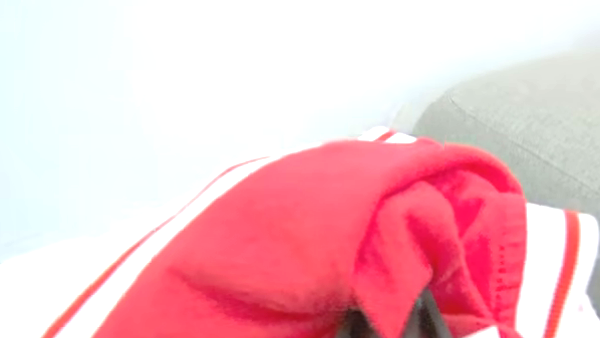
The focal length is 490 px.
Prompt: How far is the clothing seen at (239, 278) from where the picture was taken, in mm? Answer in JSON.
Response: {"result_mm": 97}

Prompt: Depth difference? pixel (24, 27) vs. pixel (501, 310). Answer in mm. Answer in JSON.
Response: {"result_mm": 447}

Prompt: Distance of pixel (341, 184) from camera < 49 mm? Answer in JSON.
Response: {"result": false}

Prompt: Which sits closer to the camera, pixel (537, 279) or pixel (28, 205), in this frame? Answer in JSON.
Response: {"result": "pixel (537, 279)"}

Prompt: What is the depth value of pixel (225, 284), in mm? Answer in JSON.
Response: {"result_mm": 98}

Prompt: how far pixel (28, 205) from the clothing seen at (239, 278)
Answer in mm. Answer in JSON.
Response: {"result_mm": 612}

